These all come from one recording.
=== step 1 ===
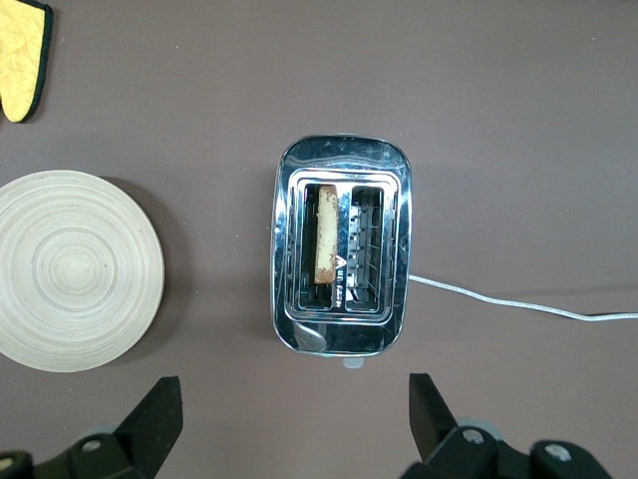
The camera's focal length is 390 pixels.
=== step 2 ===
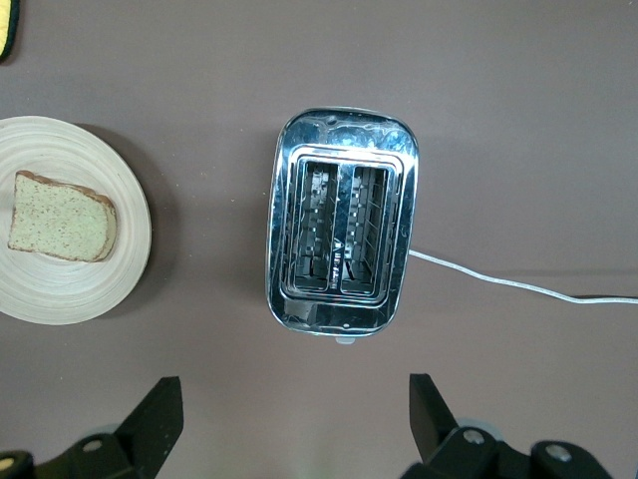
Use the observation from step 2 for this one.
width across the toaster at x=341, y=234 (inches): 6.0
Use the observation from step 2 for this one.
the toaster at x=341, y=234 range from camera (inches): 16.4
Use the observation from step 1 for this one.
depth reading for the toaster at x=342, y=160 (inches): 16.6
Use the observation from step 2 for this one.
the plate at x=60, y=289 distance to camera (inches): 23.4
